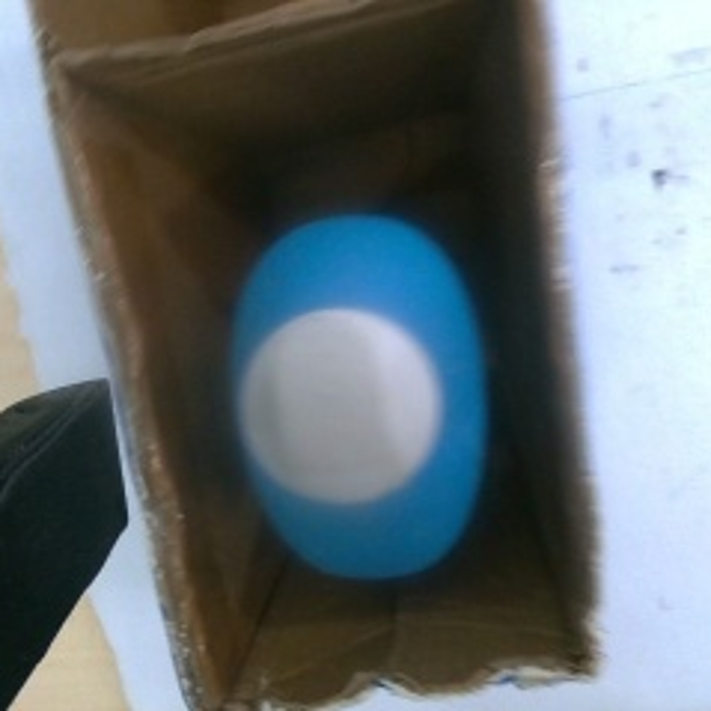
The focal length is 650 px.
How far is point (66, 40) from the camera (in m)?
0.14
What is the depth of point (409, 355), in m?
0.11
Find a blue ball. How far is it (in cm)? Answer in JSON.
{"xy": [358, 352], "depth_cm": 10.8}
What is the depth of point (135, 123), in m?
0.16
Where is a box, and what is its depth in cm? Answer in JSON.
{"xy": [209, 156], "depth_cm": 21.9}
